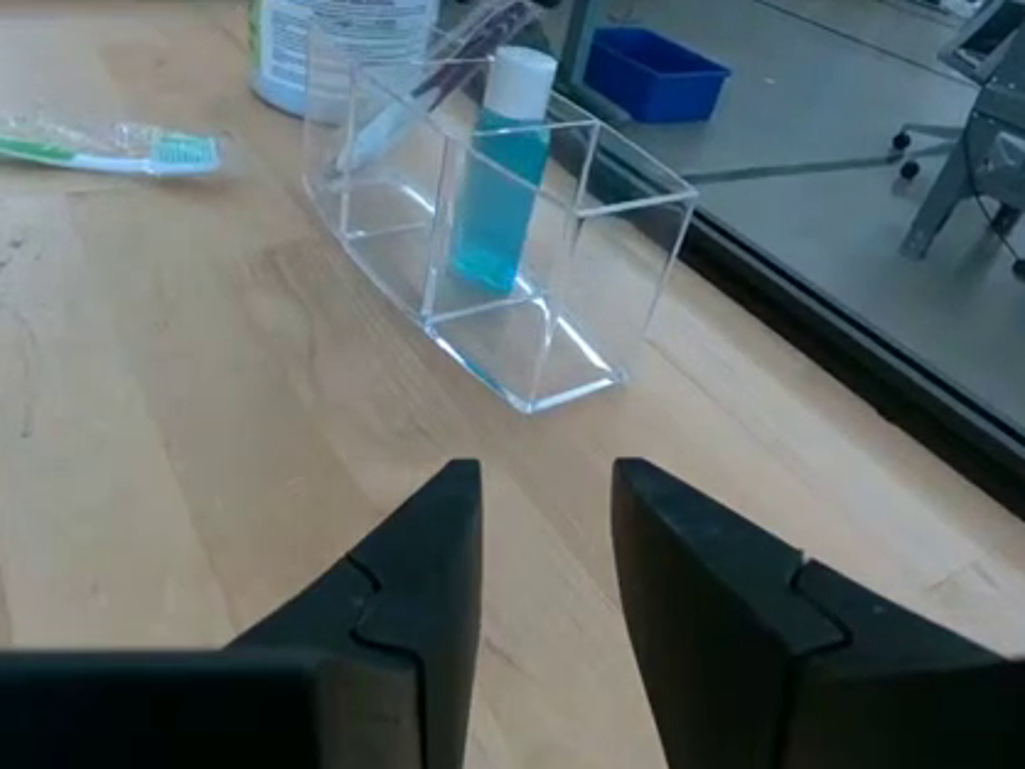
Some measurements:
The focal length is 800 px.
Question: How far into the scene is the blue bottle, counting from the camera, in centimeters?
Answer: It's 31.4 cm away.

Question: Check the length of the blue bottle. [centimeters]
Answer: close to 9.7 cm

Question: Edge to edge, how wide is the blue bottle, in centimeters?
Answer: Around 2.8 cm, I'd say.

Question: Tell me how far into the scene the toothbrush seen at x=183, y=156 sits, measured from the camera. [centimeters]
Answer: That's 36.8 cm.

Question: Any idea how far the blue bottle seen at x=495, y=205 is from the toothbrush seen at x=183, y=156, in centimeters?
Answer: About 15.6 cm.

